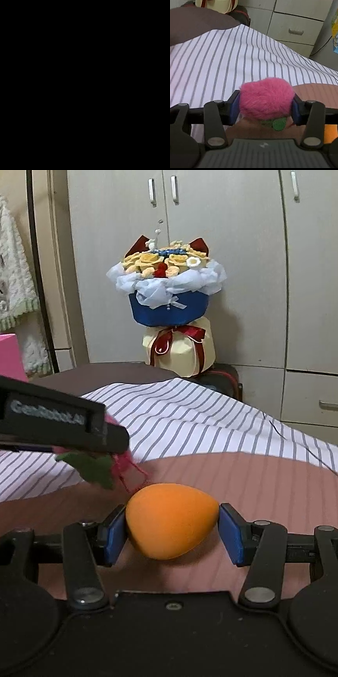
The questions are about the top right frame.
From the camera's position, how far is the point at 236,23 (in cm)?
38.3

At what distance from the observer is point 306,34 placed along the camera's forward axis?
993 mm

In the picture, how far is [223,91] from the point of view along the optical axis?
21.5cm

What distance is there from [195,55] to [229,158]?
21.7cm

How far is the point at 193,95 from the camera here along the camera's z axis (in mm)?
199

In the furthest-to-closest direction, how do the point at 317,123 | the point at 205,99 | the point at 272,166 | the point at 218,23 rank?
the point at 218,23, the point at 205,99, the point at 317,123, the point at 272,166

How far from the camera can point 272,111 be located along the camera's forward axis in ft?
0.438

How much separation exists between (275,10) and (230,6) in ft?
1.078

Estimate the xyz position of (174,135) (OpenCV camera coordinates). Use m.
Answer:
(-0.036, 0.025, 0.065)

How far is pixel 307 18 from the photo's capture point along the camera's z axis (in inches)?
35.66

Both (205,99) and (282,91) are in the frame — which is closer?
(282,91)

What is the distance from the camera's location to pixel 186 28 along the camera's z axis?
0.978 ft

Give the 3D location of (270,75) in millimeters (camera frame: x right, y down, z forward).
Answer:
(25, -13, 259)

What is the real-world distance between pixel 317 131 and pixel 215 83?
171mm

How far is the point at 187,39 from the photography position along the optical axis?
27.1cm

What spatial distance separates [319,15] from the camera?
34.97 inches

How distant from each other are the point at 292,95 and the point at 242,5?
32.27 inches

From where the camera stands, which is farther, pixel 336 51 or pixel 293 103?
pixel 336 51

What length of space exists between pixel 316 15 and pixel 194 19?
80.2 centimetres

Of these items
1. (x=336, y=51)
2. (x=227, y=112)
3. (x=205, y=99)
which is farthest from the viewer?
(x=336, y=51)

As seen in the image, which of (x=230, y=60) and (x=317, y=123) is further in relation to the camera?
(x=230, y=60)

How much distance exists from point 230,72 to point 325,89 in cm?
16.2

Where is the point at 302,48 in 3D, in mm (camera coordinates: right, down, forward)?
(335, -242, 1075)
